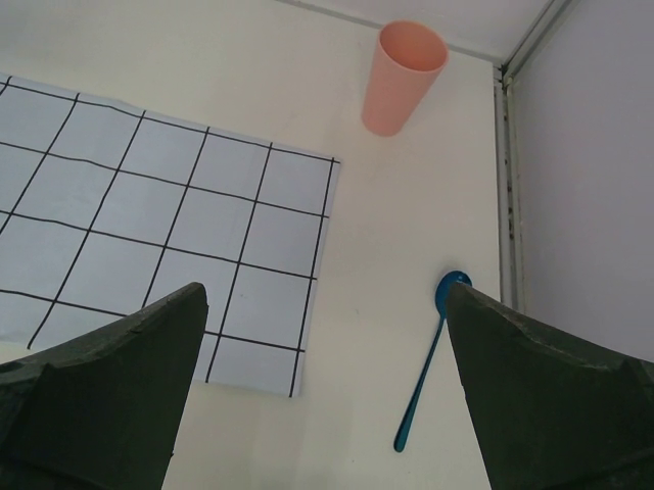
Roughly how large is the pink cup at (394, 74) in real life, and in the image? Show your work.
True span ≈ 13.9 cm
Endpoints: (363, 122), (426, 27)
Span in pixels = √((426 − 363)² + (122 − 27)²) = 114 px
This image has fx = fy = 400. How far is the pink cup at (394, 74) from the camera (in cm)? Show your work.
Distance from the camera = focal length × true span / span in pixels = 400 × 13.9 / 114 = 48.8 cm
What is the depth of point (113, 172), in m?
0.465
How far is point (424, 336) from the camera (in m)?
0.454
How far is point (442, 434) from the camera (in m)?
0.414
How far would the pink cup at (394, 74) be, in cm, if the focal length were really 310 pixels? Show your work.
Distance from the camera = focal length × true span / span in pixels = 310 × 13.9 / 114 = 37.8 cm
